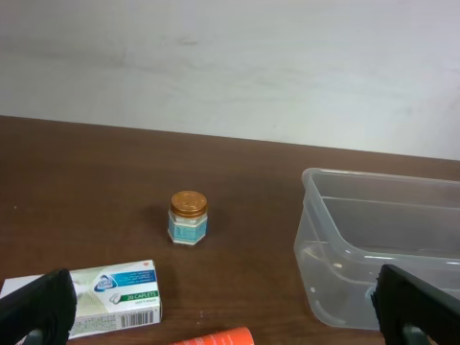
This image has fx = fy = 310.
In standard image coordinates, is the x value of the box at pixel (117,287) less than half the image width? yes
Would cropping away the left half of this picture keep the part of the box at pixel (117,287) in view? no
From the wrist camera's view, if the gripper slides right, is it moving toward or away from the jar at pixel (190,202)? away from
